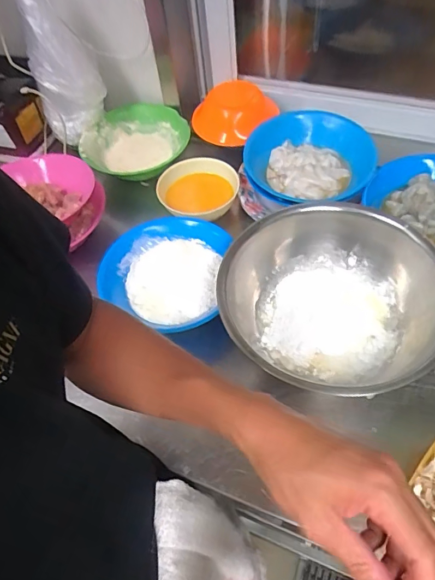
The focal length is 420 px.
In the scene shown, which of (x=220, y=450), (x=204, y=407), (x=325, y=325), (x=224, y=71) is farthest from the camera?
(x=224, y=71)

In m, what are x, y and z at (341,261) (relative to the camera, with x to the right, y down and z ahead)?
(0.193, -0.043, 0.653)

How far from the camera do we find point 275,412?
0.320 m

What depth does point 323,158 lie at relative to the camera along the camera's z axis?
0.730 m

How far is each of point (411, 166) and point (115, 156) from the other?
1.861ft

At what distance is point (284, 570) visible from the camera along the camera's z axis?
1.137m

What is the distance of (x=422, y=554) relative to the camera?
23.9cm

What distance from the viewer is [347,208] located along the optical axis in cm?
61.3

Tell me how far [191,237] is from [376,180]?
0.310 meters

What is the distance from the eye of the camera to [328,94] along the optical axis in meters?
0.797

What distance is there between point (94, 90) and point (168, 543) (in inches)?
28.95

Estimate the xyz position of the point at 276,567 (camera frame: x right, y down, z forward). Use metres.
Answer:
(0.165, 0.768, 1.144)

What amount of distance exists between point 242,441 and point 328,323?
33.4 centimetres

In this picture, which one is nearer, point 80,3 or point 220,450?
point 220,450

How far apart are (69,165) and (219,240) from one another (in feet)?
0.967

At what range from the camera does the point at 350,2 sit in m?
0.983

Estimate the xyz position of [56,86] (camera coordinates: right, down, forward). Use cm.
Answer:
(-28.3, -35.7, 76.5)

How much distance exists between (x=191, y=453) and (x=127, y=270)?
295 mm

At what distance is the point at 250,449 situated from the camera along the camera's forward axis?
30.3 cm

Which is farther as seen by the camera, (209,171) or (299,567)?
(299,567)

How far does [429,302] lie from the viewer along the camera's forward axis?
55.4cm

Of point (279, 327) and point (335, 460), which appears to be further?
point (279, 327)

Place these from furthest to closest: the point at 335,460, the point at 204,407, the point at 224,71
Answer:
the point at 224,71, the point at 204,407, the point at 335,460
